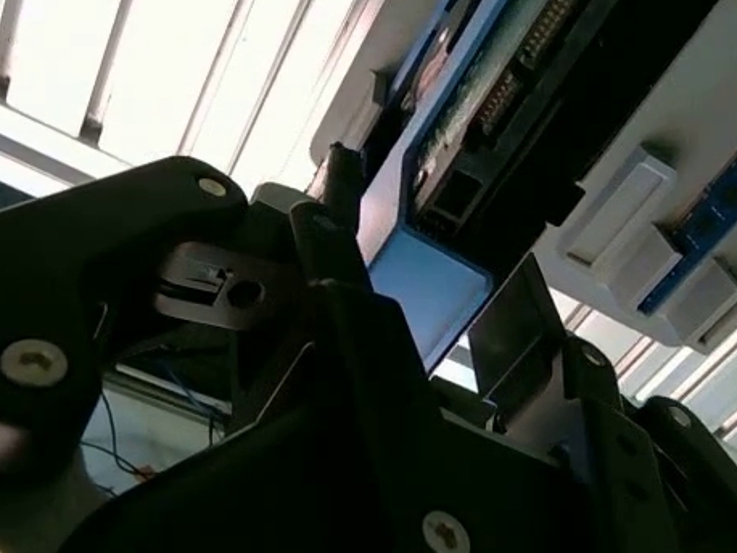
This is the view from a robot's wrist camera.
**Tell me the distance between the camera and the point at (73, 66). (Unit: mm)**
256 mm from the camera.

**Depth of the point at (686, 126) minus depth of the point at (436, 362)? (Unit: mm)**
Roughly 124 mm farther from the camera.

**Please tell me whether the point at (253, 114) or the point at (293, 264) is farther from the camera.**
The point at (253, 114) lies farther out.

